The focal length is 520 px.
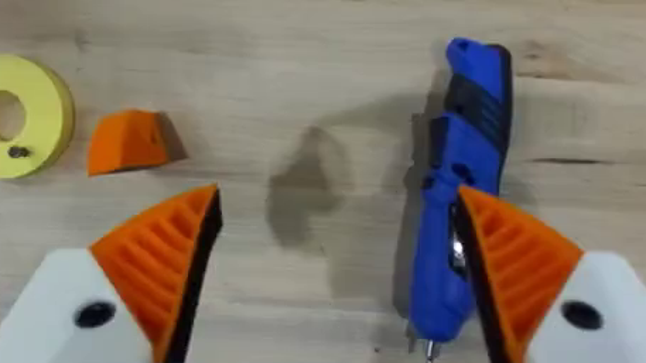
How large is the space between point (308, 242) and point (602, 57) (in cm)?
25.5

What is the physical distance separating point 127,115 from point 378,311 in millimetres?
226

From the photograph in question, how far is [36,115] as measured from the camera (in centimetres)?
36.6

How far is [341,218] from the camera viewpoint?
38.5cm

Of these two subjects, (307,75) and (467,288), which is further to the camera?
(307,75)

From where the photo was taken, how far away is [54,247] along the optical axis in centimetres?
38.9

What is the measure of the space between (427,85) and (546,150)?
10.0 centimetres

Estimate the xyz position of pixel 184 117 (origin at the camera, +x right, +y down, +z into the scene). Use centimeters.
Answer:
(-10.2, -4.7, 38.0)

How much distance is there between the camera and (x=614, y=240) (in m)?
0.385

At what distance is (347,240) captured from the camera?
1.269 ft

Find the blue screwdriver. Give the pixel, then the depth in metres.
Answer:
[434,253], 0.346 metres

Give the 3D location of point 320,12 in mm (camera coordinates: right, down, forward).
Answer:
(-2, -124, 374)

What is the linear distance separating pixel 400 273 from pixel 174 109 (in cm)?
20.7

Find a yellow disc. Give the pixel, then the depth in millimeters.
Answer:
(4, 115), 378 millimeters

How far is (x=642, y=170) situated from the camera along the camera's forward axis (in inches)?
15.01

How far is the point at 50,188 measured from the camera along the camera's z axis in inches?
15.17

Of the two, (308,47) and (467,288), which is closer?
(467,288)

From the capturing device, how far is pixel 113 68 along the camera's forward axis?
37.8 centimetres
